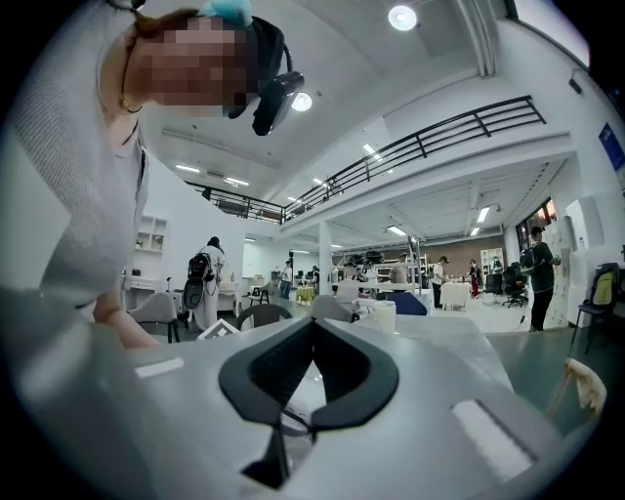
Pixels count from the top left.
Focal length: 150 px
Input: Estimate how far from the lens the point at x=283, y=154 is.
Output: Its depth is about 215.0 inches.
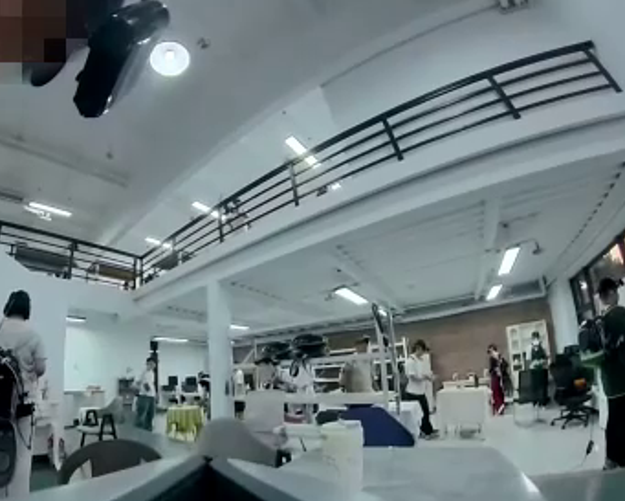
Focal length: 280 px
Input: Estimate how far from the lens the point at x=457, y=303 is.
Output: Its depth is about 258.1 inches.
